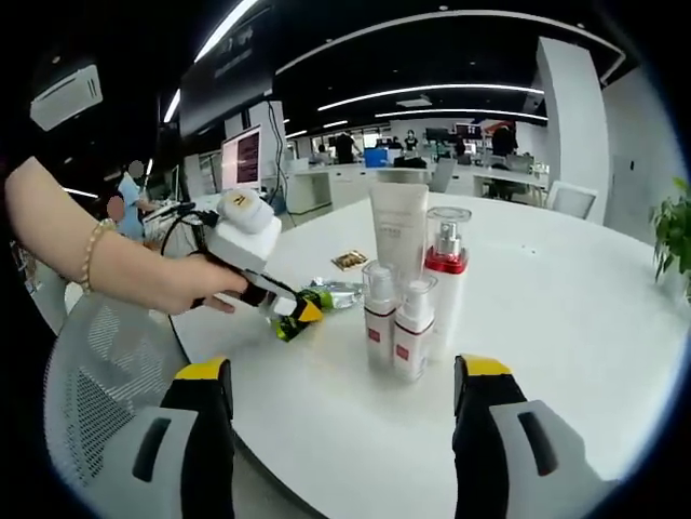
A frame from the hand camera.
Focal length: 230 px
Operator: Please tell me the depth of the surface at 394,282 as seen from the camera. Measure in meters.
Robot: 0.195 meters
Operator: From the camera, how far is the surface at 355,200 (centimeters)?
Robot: 293.8 centimeters
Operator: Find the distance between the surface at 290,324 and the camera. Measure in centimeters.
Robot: 29.2 centimeters
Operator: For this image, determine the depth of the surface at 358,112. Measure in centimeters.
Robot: 484.7 centimeters
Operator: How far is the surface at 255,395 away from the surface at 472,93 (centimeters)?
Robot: 611.6 centimeters
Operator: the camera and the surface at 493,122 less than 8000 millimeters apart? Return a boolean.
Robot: true
